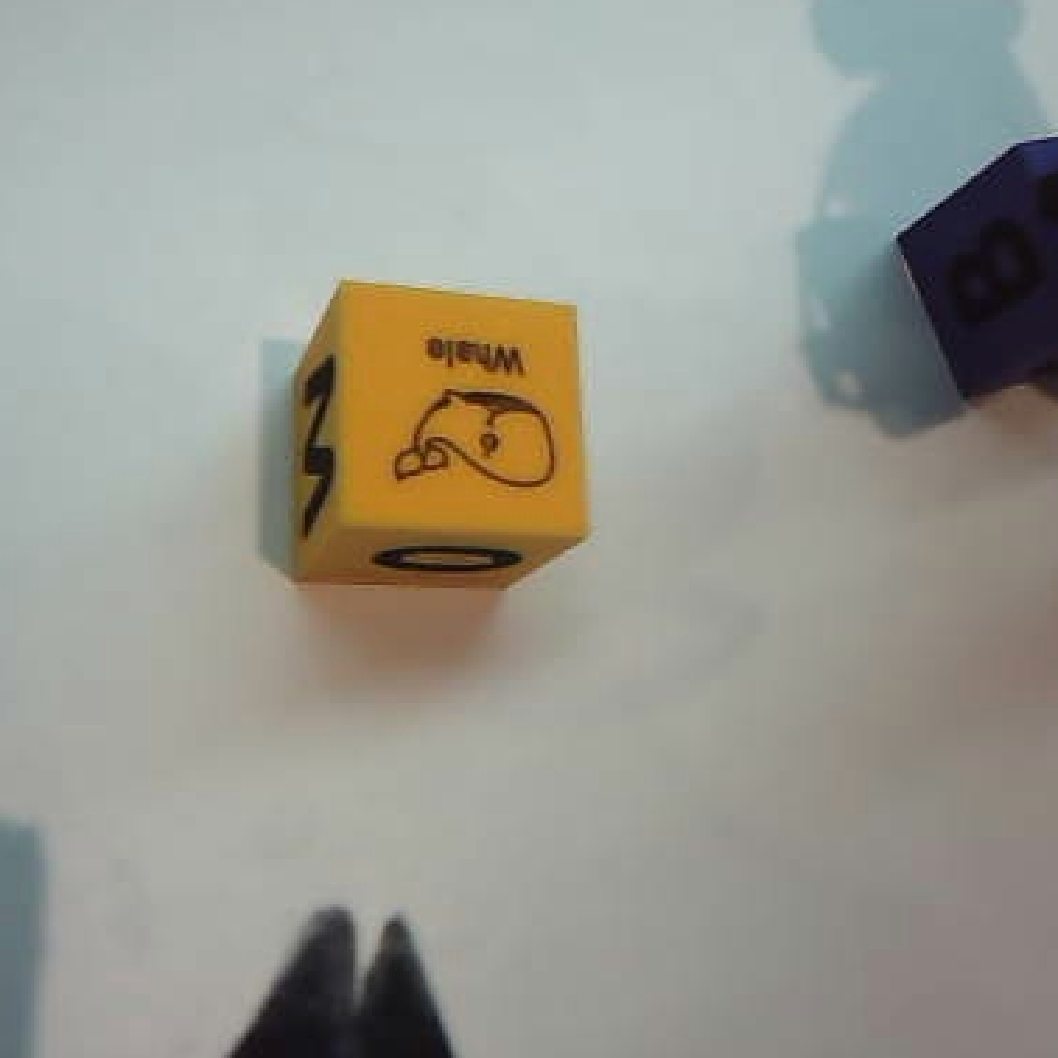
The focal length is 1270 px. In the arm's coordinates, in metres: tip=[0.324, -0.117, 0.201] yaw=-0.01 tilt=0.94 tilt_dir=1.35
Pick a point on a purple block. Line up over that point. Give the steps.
Purple block: at (1028, 300)
Where the gripper would land: (182, 986)
Offset right in the picture ≈ 0.190 m
Offset up in the picture ≈ 0.170 m
Picture right, in the arm's axes = (cos(yaw), sin(yaw)) = (cos(-0.01), sin(-0.01)) = (1.000, -0.010)
Picture up, in the arm's axes = (-sin(yaw), cos(yaw)) = (0.010, 1.000)
Move = offset right · picture right + offset up · picture up = 0.190 · (1.000, -0.010) + 0.170 · (0.010, 1.000) = (0.192, 0.168) m
New position = tip + move = (0.324, -0.117) + (0.192, 0.168) = (0.516, 0.051) m
Distance to move = √(0.192² + 0.168²) = 0.255 m
Already lined up (within 0.02 m)? 0.255 ≥ 0.02, so no
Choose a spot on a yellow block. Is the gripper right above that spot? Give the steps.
Yellow block: at (438, 401)
Where the gripper would land: (182, 986)
Offset right in the picture ≈ 0.032 m
Offset up in the picture ≈ 0.106 m
Picture right, in the arm's axes = (cos(yaw), sin(yaw)) = (cos(-0.01), sin(-0.01)) = (1.000, -0.010)
Picture up, in the arm's axes = (-sin(yaw), cos(yaw)) = (0.010, 1.000)
Move = offset right · picture right + offset up · picture up = 0.032 · (1.000, -0.010) + 0.106 · (0.010, 1.000) = (0.033, 0.106) m
New position = tip + move = (0.324, -0.117) + (0.033, 0.106) = (0.357, -0.011) m
Distance to move = √(0.033² + 0.106²) = 0.111 m
Lined up (within 0.02 m)? 0.111 ≥ 0.02, so no
